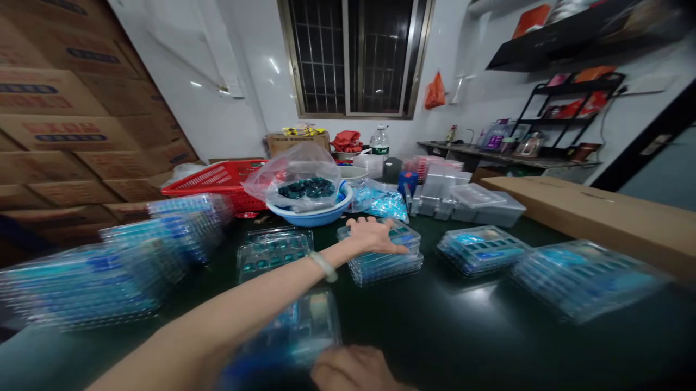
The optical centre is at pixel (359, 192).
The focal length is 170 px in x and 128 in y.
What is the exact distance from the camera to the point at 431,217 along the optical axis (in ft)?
2.10

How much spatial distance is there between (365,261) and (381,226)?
3.59 inches

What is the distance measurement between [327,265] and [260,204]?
573mm

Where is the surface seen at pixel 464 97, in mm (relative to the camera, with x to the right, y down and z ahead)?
(1166, -1401, 1904)

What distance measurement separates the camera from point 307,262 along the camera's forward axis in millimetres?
222

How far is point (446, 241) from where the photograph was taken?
421 millimetres

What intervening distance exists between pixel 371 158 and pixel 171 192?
2.746 ft

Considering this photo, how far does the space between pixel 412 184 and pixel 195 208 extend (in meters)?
0.72

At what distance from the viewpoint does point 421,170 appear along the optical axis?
2.813 ft

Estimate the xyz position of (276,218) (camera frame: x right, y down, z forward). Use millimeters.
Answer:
(-297, 129, 617)

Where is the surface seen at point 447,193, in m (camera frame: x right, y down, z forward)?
(0.290, 0.007, 0.566)

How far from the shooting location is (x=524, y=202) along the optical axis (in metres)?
0.63

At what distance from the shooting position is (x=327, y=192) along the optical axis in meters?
0.55

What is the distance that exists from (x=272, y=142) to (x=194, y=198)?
879mm

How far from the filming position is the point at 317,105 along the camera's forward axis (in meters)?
2.07

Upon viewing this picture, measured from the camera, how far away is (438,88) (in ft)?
6.33

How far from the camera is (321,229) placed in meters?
0.64
